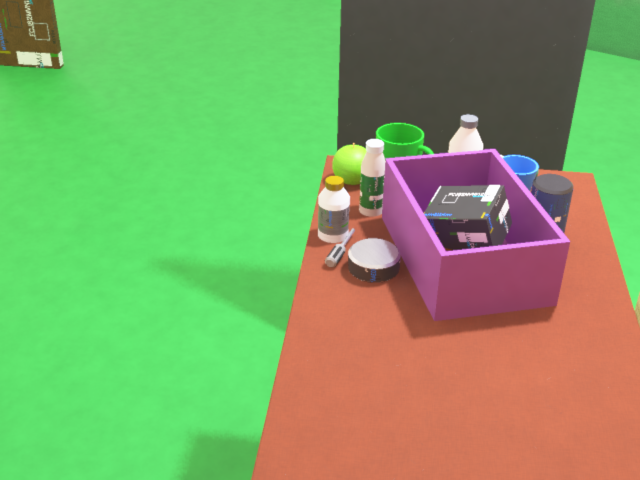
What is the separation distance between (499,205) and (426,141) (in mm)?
756

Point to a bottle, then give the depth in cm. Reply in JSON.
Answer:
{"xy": [372, 179], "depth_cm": 151.0}

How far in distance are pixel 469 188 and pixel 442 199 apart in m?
0.047

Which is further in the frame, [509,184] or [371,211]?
[371,211]

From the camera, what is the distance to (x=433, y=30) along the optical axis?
6.327ft

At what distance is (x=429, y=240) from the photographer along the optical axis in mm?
1287

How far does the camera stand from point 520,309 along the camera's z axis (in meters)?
1.330

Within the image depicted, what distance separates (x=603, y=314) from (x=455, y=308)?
233 millimetres

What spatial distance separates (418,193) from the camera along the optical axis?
1.525m

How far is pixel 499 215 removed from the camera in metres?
1.349

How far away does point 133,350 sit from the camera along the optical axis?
2.501 m

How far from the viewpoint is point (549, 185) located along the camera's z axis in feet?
4.624

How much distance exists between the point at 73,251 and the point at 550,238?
199.3 centimetres

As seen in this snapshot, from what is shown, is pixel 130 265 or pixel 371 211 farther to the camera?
pixel 130 265

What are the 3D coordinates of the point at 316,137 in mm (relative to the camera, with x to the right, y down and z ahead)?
(-15, -434, 3649)

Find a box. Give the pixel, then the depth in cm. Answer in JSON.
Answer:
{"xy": [469, 216], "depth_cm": 131.9}

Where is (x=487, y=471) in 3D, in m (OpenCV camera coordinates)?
(0.207, 0.285, 1.062)

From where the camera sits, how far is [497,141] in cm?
205.9

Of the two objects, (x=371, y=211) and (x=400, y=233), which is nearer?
(x=400, y=233)
